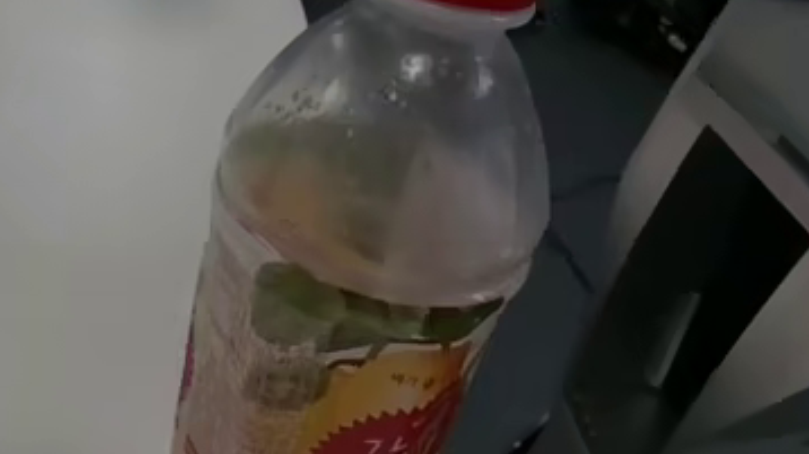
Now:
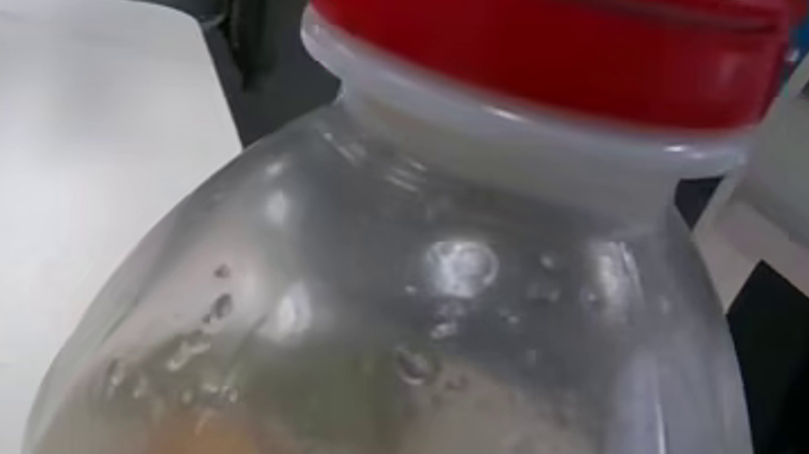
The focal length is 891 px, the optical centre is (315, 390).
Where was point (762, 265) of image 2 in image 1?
[708, 129]
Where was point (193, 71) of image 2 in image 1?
out of view
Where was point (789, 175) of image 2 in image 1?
[735, 57]
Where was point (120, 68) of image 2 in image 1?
out of view
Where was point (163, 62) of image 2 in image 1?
out of view
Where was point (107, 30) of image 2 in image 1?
out of view
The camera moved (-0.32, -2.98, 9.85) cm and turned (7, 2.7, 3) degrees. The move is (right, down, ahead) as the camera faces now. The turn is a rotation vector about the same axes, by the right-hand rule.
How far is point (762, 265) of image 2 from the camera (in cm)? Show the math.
In image 1: (708, 129)
Lens distortion: small
With the camera's turn undone = (708, 129) rotated by (-7, -2.7, -3) degrees = (638, 229)
Shift in x = 638 − 762 = -124 px
Pixels from centre = 638 − 315 = 323 px
Depth = (focal length × move right − pixels from centre × move ahead) / shift = (891 × (-0.32) − 323 × 9.85) / (-124) = (-285.12 − 3181.55) / (-124) = -3466.67 / (-124) = 28.0 cm
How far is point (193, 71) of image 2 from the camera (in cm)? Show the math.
In image 1: out of view, so can't triangulate
Estimated depth ≈ 65.0 cm
